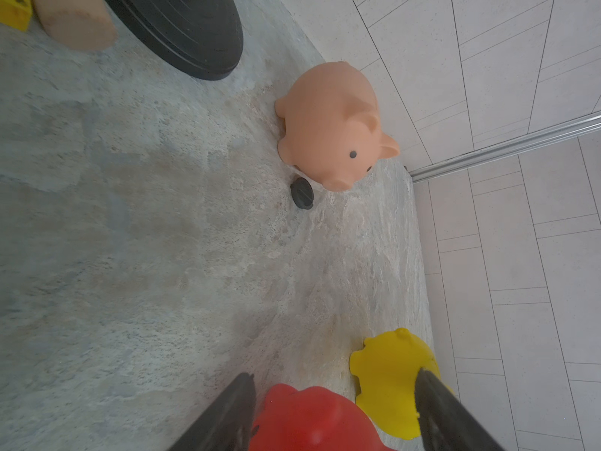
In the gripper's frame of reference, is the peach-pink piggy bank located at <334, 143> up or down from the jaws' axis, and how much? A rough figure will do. 6 centimeters up
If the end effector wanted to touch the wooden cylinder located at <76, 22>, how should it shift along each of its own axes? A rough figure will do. 13 centimeters left, 12 centimeters up, 9 centimeters forward
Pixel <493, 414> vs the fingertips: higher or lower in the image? lower
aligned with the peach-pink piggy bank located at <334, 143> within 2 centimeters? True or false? false
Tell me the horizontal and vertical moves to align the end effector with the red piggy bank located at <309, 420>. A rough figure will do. 2 centimeters left, 7 centimeters down
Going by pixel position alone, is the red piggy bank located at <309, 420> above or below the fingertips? below
